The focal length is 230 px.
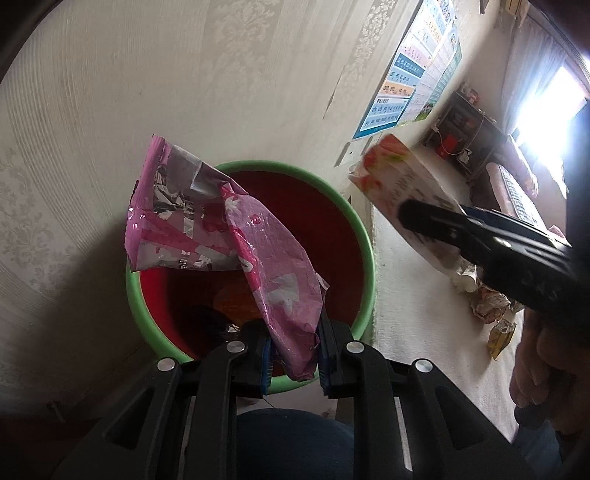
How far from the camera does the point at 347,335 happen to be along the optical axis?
0.087 meters

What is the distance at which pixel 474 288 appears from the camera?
25.3cm

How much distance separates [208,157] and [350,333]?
0.825ft

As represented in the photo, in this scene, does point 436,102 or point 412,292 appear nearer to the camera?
point 412,292

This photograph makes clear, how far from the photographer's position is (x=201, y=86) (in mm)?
162

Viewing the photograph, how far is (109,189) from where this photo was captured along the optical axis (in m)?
0.160

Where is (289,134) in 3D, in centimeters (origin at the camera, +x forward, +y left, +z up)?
(33.9, 1.0, 18.7)

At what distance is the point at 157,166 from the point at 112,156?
105 mm

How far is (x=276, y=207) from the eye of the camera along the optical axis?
296 mm

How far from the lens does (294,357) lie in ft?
0.275

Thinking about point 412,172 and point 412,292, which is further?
point 412,292

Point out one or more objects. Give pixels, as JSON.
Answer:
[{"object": "crumpled pink wrapper", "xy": [229, 236]}]

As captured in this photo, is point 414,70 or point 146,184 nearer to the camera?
point 146,184

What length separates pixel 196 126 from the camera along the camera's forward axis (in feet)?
0.646

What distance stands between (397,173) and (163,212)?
0.457 ft

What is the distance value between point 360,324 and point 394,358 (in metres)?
0.068

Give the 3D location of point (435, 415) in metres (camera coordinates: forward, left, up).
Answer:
(0.041, -0.039, -0.046)

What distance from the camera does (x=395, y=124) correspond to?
0.771 m
